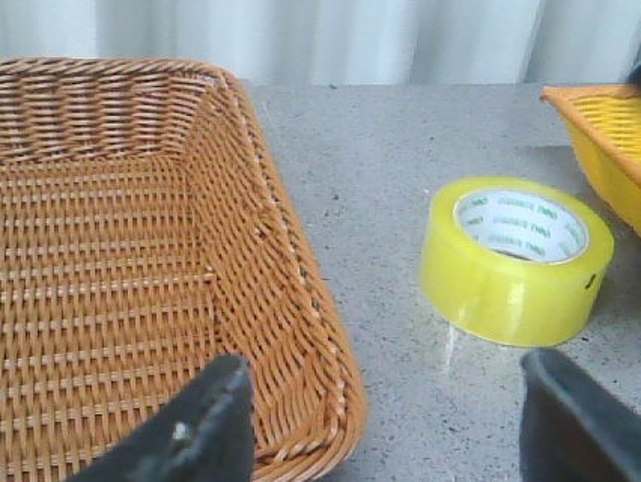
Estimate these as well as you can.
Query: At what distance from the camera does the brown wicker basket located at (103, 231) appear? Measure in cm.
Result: 42.0 centimeters
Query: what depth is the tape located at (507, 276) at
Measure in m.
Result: 0.401 meters
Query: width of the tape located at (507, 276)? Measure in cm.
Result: 10.2 centimeters
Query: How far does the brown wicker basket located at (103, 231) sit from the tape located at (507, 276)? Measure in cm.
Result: 22.8 centimeters
